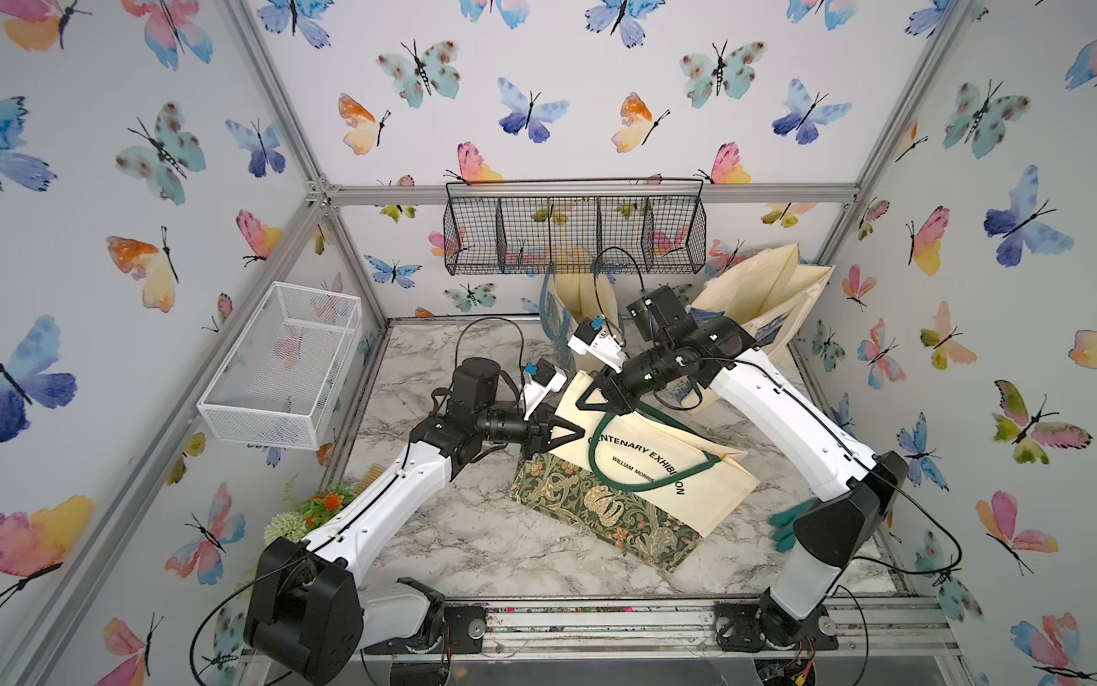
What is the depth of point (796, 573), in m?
0.592
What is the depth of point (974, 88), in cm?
70.4
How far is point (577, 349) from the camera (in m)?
0.649
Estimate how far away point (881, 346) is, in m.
0.919
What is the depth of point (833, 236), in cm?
103.5
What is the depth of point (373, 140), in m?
0.885
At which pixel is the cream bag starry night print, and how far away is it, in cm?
(774, 283), 107.2 cm
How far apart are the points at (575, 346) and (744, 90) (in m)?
0.619
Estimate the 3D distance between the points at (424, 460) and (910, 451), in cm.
90.0
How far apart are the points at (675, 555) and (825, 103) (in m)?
0.909
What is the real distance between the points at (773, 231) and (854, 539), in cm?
80.7
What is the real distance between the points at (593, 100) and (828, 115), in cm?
46.9
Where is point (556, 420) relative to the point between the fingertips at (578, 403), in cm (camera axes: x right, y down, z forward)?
-3.5, 2.4, -3.4
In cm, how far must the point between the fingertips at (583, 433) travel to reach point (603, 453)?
5.4
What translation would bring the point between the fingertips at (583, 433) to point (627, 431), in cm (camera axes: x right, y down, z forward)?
7.0, -0.7, -2.7
